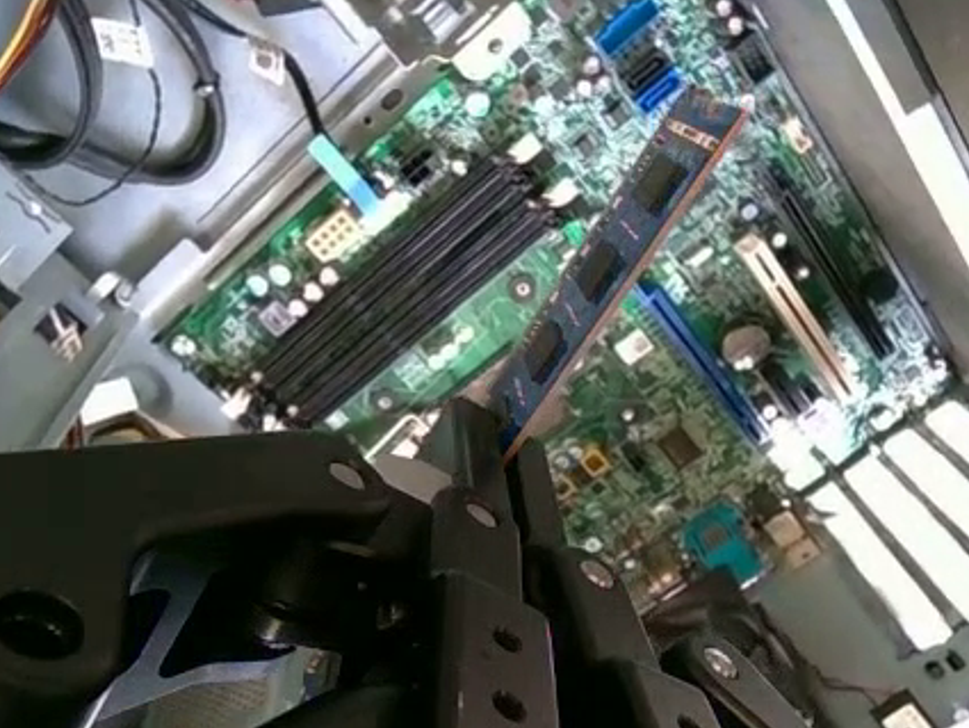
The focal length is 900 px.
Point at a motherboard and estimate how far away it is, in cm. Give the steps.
Position in the image: (771, 343)
Opposite edges: (404, 113), (812, 552)
Apparent span = sqrt((812 - 404)**2 + (552 - 113)**2) = 599 px
Actual span ~ 25.5 cm
Distance = focal length * actual span / apparent span = 900 * 25.5 / 599 = 38.3 cm
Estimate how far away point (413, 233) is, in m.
0.34
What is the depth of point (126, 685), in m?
0.09
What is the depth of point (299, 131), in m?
0.34
